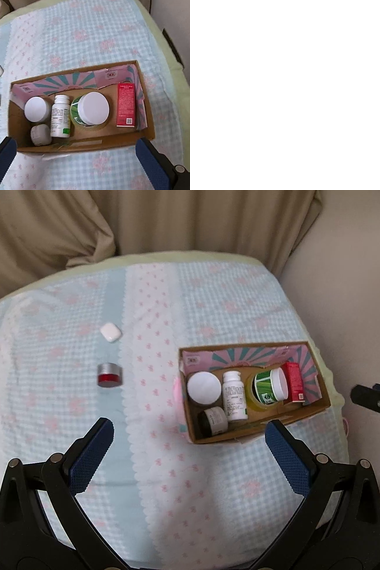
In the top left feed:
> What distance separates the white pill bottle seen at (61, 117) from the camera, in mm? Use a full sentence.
The picture puts the white pill bottle seen at (61, 117) at a depth of 326 millimeters.
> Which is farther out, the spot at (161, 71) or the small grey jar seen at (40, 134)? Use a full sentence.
Comparing the small grey jar seen at (40, 134) and the spot at (161, 71), the more distant object is the spot at (161, 71).
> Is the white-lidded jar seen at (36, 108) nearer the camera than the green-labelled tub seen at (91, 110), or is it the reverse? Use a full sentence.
The nearer to the camera, of the white-lidded jar seen at (36, 108) and the green-labelled tub seen at (91, 110), is the green-labelled tub.
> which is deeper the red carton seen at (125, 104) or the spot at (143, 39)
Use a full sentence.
Of the red carton seen at (125, 104) and the spot at (143, 39), the one sitting further away is the spot at (143, 39).
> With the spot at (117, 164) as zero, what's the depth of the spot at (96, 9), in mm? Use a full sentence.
Measured from the camera, the spot at (96, 9) sits behind the spot at (117, 164) by 170 millimeters.
